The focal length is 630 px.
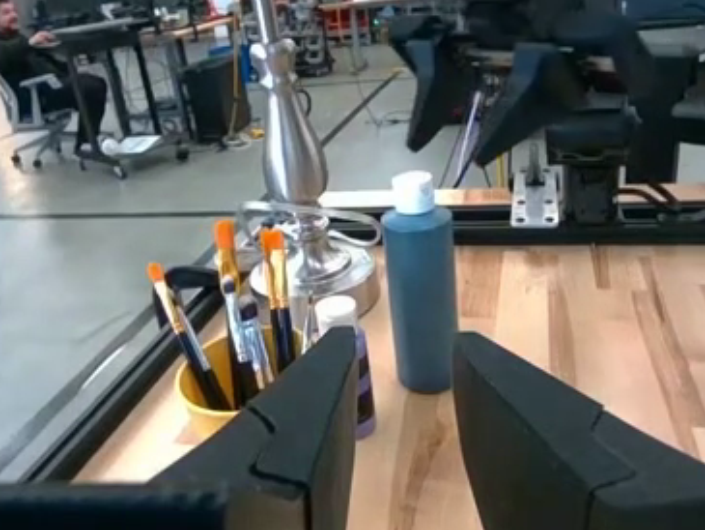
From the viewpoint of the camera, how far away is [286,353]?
0.370 metres

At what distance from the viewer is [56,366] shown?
7.108ft

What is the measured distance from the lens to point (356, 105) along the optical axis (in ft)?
15.944

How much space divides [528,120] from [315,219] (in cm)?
24.5

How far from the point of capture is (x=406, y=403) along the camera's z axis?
1.522 feet

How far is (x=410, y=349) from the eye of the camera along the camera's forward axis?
0.462 m

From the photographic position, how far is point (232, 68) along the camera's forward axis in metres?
4.486

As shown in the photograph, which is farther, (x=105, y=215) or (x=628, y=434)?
(x=105, y=215)

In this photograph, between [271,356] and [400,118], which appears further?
[400,118]

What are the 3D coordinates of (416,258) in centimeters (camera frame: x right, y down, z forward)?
(4.3, -0.5, 42.3)

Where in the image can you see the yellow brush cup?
(213, 383)

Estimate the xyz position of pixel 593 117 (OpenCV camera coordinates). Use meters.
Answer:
(0.231, -0.142, 0.595)

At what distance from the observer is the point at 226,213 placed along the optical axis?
3312 millimetres

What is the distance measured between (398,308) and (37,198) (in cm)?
408.5

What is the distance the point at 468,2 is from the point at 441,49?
35mm

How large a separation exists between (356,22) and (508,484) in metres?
5.493

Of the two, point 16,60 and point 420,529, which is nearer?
point 420,529

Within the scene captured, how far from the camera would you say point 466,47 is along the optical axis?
431 mm
